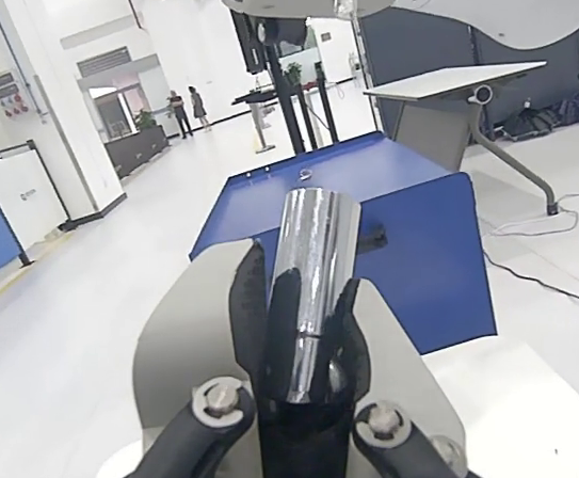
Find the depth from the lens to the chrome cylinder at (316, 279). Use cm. 11 cm.
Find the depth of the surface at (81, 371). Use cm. 250 cm.
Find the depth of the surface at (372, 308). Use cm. 11 cm.
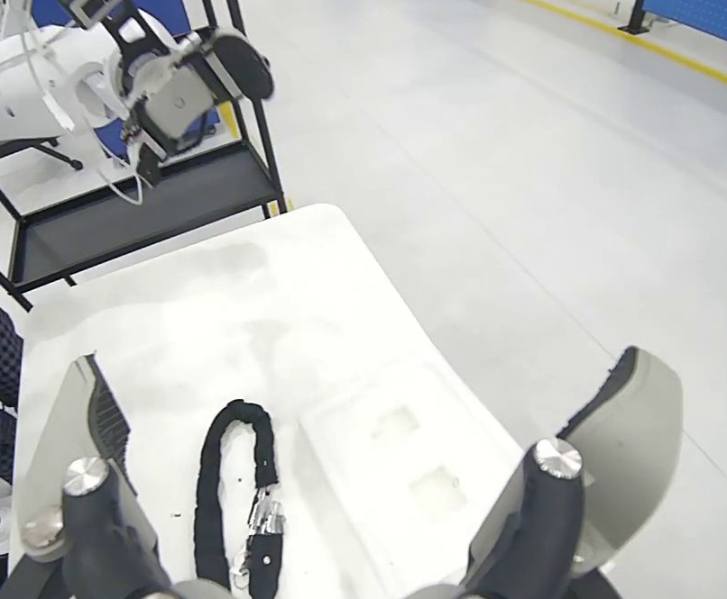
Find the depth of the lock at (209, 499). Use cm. 47 cm.
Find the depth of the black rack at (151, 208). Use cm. 129 cm.
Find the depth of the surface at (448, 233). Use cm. 167 cm.
